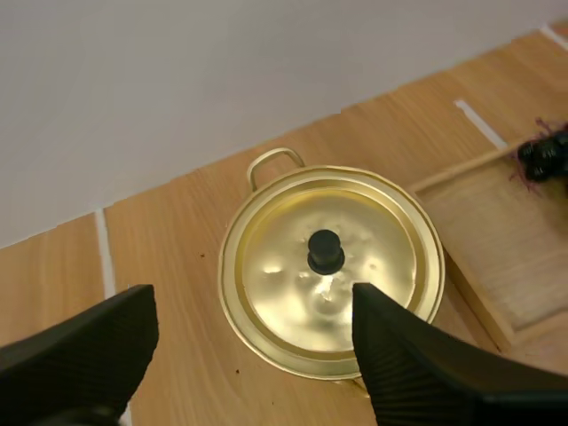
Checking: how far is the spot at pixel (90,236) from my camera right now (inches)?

15.7

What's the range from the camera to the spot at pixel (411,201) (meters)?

0.274

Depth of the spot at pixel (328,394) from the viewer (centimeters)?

28.2

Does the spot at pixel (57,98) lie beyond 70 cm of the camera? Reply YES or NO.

NO

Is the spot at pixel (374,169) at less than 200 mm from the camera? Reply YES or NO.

NO

